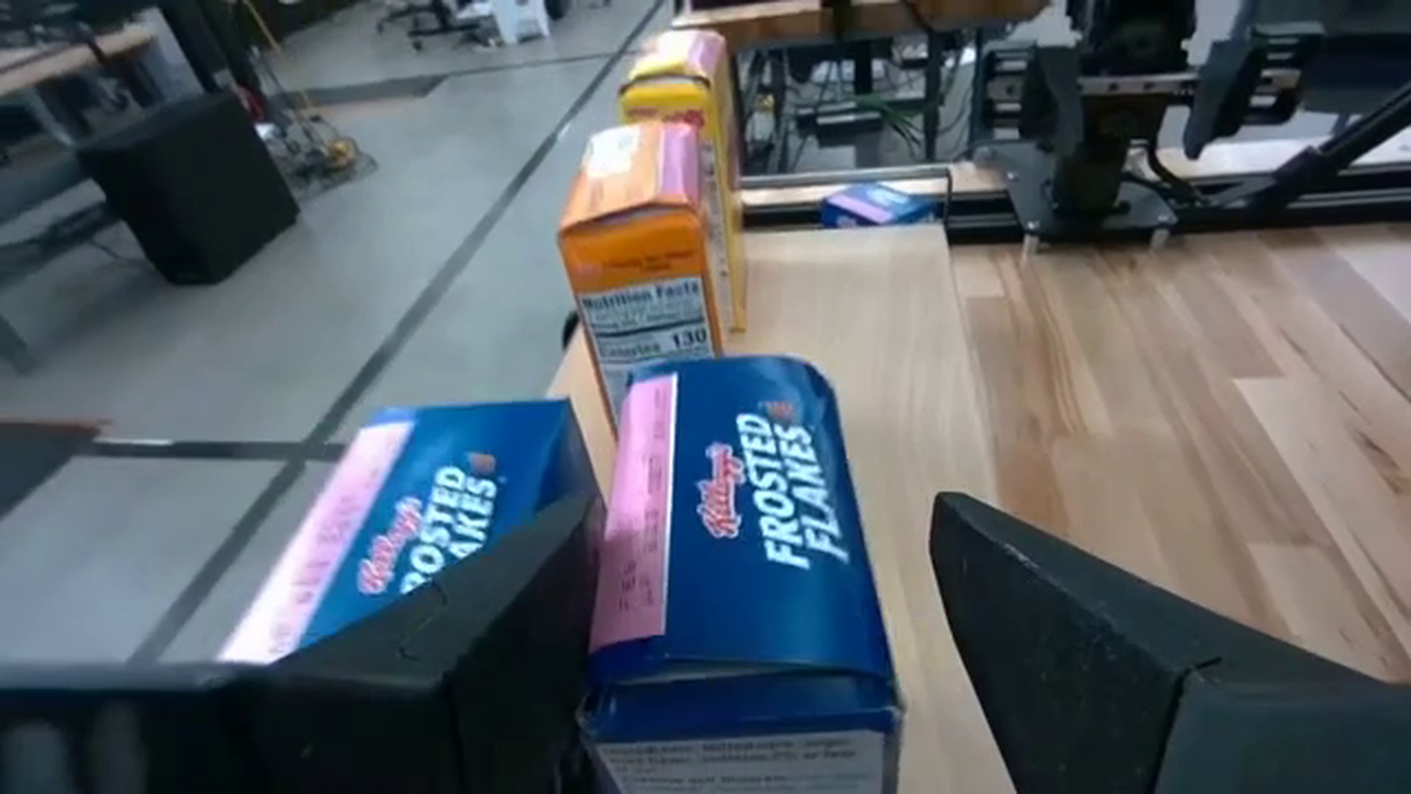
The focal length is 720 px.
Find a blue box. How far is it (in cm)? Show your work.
Position in the image: (869, 206)
Opposite edges: (823, 205), (935, 205)
Size in pixels = 935 − 823 = 112 px
Actual size ≈ 7.8 cm
Depth = focal length × actual size / size in pixels = 720 × 7.8 / 112 = 50.1 cm
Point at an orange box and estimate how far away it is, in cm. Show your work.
Position in the image: (633, 228)
Opposite edges: (570, 278), (711, 261)
Size in pixels = √((711 − 570)² + (278 − 261)²) = 142 px
Actual size ≈ 3.9 cm
Depth = focal length × actual size / size in pixels = 720 × 3.9 / 142 = 19.8 cm
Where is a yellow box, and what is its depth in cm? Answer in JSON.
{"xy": [677, 78], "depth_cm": 28.7}
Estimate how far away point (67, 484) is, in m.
1.990
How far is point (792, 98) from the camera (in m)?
2.844
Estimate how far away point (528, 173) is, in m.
3.270
